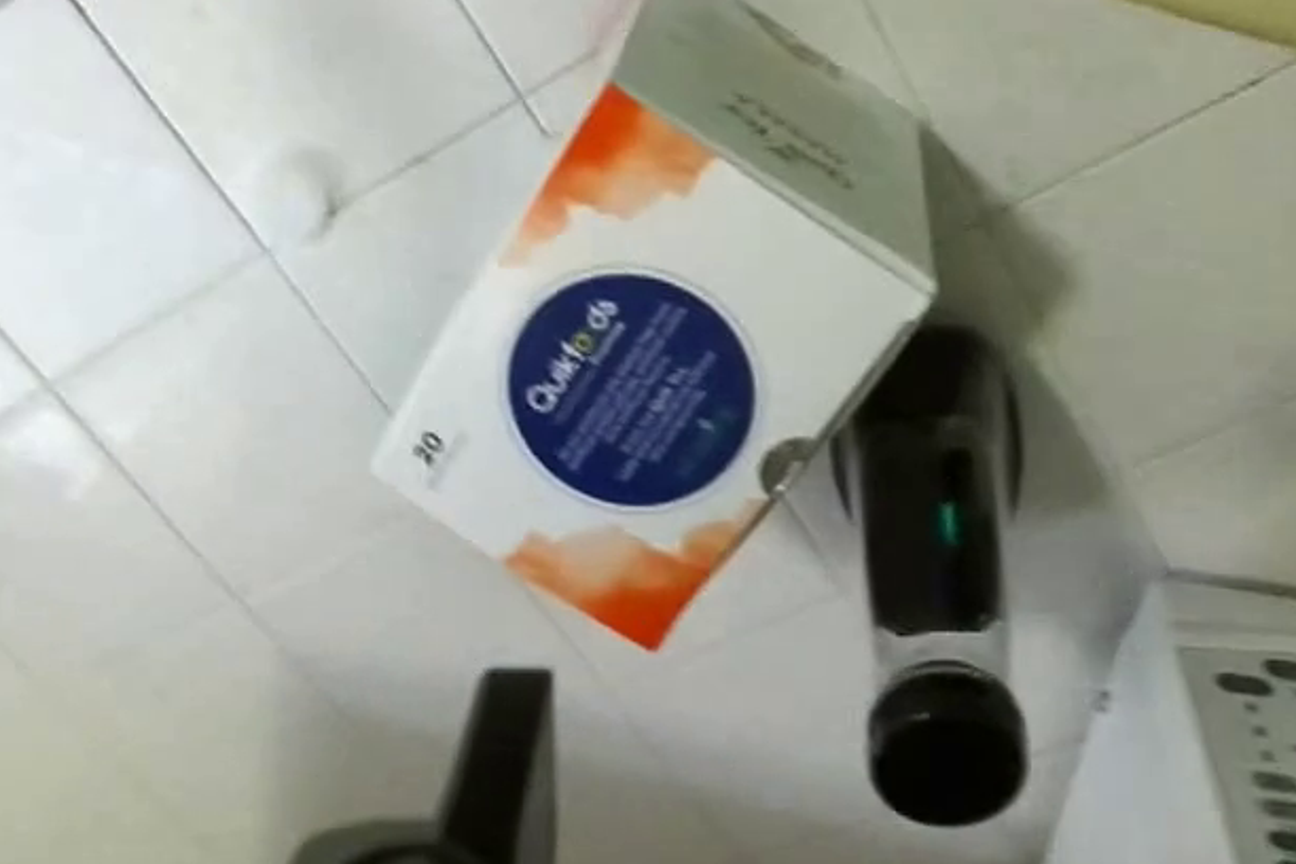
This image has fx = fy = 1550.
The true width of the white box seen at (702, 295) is 9.4 centimetres.
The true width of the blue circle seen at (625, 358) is 6.4 centimetres.
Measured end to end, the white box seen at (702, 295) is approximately 17.5 centimetres.
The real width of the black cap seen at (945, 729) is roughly 3.9 centimetres.
